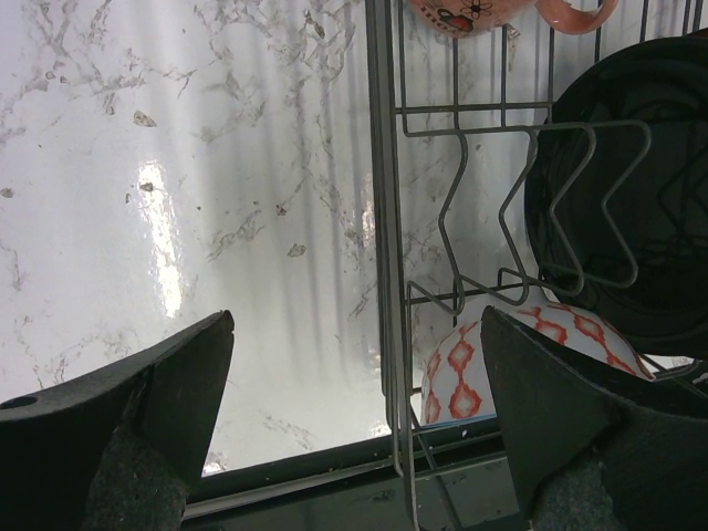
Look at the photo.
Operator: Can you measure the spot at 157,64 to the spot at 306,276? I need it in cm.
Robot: 13.5 centimetres
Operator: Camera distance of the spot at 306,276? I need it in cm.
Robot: 26.0 centimetres
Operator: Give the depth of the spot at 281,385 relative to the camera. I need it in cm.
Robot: 27.3 centimetres
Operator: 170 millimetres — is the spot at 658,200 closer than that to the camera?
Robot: No
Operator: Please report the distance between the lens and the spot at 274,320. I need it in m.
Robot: 0.261 metres
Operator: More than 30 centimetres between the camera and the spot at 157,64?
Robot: No
